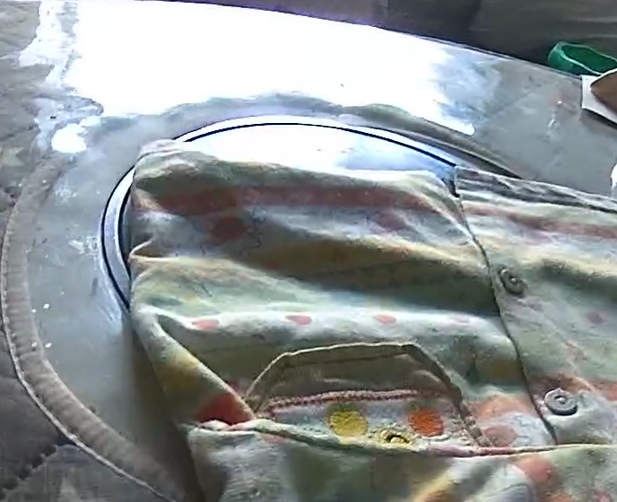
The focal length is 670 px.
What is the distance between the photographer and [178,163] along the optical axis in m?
0.299

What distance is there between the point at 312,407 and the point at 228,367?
31mm

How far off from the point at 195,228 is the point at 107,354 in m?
0.076

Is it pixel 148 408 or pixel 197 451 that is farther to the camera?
pixel 148 408

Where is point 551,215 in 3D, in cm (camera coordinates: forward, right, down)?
(36.8, 13.8, -2.4)

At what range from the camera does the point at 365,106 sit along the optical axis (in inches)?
17.21

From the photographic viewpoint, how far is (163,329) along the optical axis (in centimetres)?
21.9

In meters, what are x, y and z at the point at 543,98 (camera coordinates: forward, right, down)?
(0.557, 0.200, -0.142)

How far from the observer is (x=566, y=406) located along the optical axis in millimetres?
233

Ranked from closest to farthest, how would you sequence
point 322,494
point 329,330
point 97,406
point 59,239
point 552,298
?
point 322,494, point 97,406, point 329,330, point 59,239, point 552,298

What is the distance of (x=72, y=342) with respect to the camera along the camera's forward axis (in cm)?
21.9

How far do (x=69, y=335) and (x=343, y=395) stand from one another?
9.8cm

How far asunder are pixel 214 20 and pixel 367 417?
0.410m

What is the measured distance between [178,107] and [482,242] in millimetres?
190

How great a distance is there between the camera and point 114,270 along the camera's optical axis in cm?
25.6

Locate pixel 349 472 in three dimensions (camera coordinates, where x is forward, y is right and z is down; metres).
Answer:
(0.178, 0.011, 0.061)

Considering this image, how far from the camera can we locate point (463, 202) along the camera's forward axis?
0.354m

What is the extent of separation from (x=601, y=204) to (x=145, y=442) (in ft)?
1.055

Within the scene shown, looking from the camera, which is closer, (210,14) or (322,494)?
(322,494)

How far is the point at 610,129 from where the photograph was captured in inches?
21.64

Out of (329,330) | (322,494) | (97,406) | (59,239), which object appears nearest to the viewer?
(322,494)

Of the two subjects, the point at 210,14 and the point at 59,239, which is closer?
the point at 59,239

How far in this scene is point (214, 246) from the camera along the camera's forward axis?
10.85 inches
